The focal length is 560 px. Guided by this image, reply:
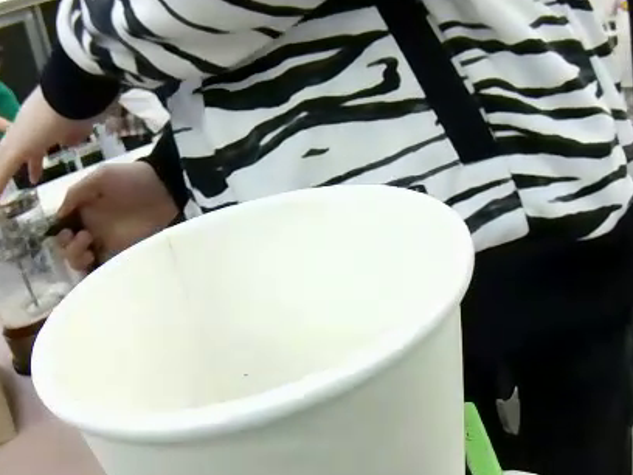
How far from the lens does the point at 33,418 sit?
42.6 cm

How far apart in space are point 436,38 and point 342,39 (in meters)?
0.055

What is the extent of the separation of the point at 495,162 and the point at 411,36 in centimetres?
8.7

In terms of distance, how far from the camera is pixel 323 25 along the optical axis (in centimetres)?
31.8

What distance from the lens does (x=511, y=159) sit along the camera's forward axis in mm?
318

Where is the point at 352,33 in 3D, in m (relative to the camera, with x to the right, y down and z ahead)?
(0.022, -0.119, 0.317)

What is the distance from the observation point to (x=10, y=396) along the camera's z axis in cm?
47.3

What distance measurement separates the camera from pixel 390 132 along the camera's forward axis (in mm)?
323

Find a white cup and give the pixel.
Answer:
[266, 399]

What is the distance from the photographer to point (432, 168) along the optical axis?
32.3cm

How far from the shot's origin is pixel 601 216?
0.322 metres

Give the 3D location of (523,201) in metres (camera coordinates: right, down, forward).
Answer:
(0.122, -0.023, 0.320)

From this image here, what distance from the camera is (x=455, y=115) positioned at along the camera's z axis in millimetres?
318

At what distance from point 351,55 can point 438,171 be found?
0.084m

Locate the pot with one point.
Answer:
(24, 283)

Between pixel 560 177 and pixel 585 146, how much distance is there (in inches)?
1.01
